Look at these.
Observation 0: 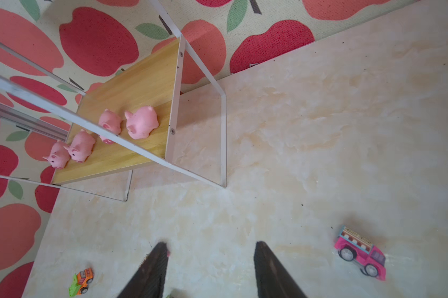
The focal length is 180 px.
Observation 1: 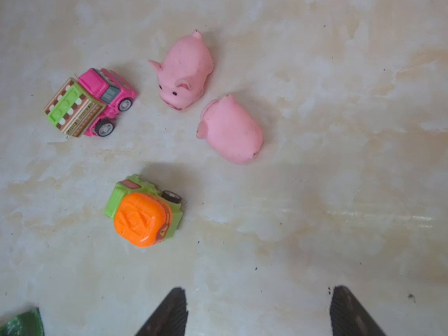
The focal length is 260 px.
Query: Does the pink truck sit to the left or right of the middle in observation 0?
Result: right
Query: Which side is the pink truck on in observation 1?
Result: left
